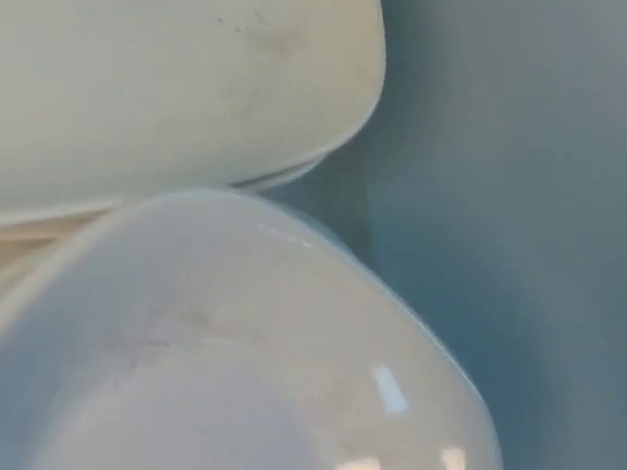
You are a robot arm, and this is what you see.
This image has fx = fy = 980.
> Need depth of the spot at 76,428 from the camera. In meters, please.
0.210
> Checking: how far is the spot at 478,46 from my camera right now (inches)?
12.0
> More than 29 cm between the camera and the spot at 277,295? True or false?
false
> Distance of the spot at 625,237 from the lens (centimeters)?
26.5
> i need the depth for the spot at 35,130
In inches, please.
9.2
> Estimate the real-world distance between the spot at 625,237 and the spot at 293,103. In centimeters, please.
9.8
